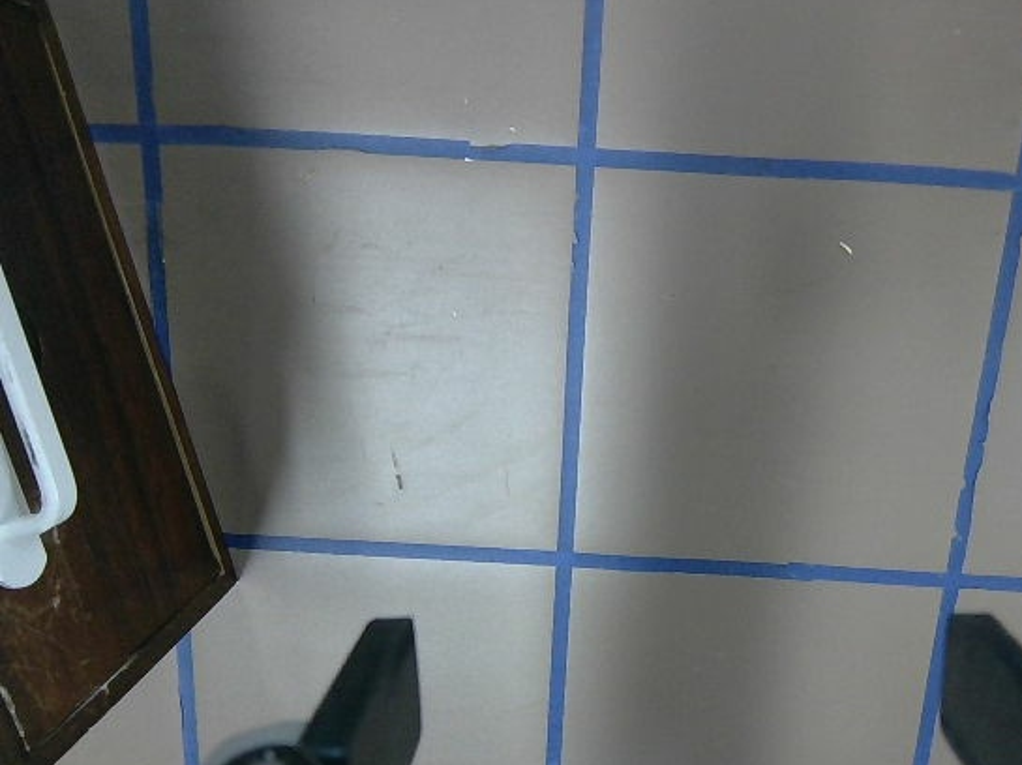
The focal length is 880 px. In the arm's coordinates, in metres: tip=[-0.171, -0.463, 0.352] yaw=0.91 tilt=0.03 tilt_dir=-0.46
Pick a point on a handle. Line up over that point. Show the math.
Handle: pixel (23, 554)
Going straight down, the gripper lands at: (645, 347)
Gap right in the picture ~ -0.259 m
Gap up in the picture ~ -0.057 m
Picture right, in the arm's axes = (cos(yaw), sin(yaw)) = (cos(0.91), sin(0.91)) = (0.614, 0.790)
Picture up, in the arm's axes = (-sin(yaw), cos(yaw)) = (-0.790, 0.614)
Move = gap right * picture right + gap up * picture up = -0.259 * (0.614, 0.790) + (-0.057) * (-0.790, 0.614) = (-0.114, -0.240) m
Goal = tip + move = (-0.171, -0.463) + (-0.114, -0.240) = (-0.285, -0.703) m
Distance to move = sqrt((-0.114)**2 + (-0.240)**2) = 0.266 m
Lined up before the move (within 0.02 m)? 0.266 >= 0.02, so no
